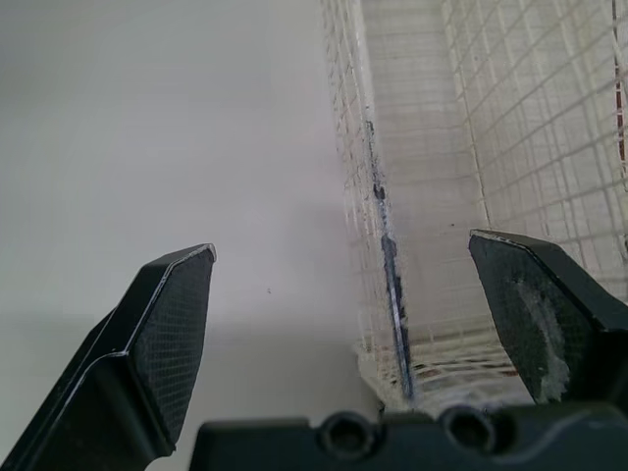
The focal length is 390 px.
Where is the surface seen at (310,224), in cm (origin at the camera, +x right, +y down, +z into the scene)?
(-0.2, -0.5, 19.9)

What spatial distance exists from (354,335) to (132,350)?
14.3 cm

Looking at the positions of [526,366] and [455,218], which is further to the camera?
[455,218]

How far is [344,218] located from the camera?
0.201 meters

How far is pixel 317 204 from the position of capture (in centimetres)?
20.2

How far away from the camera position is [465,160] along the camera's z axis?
212 mm

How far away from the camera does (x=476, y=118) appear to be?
0.216 metres

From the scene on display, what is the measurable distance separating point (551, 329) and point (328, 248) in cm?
13.4

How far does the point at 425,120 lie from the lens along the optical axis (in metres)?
0.214

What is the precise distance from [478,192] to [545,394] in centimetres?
15.4

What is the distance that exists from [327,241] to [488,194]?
9.2 centimetres

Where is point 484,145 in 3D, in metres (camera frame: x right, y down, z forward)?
(0.095, -0.049, 0.214)

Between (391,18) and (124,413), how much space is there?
0.771 ft

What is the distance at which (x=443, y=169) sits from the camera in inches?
8.27

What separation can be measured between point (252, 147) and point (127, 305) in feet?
0.487

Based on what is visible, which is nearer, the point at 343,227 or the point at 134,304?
the point at 134,304

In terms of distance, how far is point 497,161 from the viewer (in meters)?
0.212

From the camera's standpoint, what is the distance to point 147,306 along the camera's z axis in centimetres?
6.7

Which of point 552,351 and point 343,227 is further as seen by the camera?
point 343,227

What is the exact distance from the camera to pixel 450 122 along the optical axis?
0.705 ft

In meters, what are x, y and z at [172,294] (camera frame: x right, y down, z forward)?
(-0.028, 0.012, 0.075)
